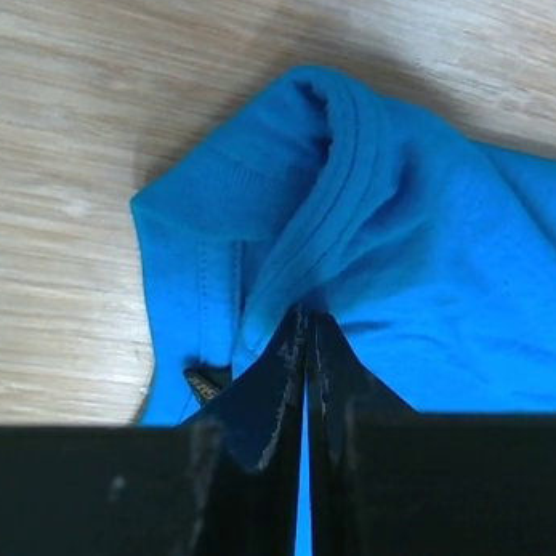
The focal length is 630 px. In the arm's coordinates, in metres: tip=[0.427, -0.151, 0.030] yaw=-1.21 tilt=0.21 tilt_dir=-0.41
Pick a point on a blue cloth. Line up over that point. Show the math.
Blue cloth: at (494, 278)
Where the gripper would land: (300, 278)
Error right in the image: about 0.046 m
Error up in the image: about 0.004 m
Image right, in the arm's axes = (cos(yaw), sin(yaw)) = (cos(-1.21), sin(-1.21)) = (0.353, -0.936)
Image up, in the arm's axes = (-sin(yaw), cos(yaw)) = (0.936, 0.353)
Move = error right * image right + error up * image up = 0.046 * (0.353, -0.936) + 0.004 * (0.936, 0.353) = (0.020, -0.042) m
Target = tip + move = (0.427, -0.151) + (0.020, -0.042) = (0.447, -0.193) m
Distance to move = sqrt(0.020^2 + (-0.042)^2) = 0.047 m
Lined up before the move (within 0.02 m)? 0.047 >= 0.02, so no
